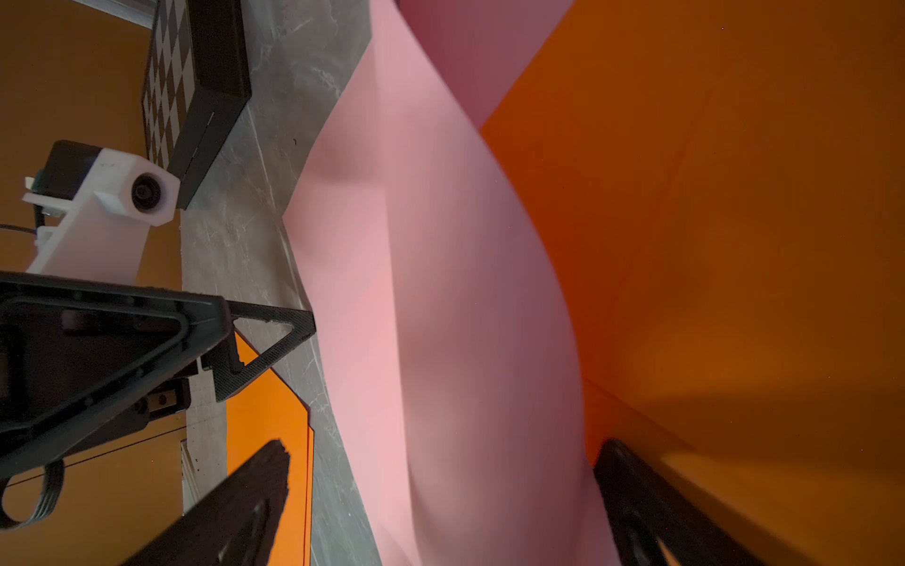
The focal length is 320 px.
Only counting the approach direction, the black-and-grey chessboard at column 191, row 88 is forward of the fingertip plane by 239 mm.
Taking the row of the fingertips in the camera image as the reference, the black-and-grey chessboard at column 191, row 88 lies above it.
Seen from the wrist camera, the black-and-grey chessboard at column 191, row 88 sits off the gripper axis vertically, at 100 mm up.
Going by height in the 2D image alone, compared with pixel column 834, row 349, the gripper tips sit lower.
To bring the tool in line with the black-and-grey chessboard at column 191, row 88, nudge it left.
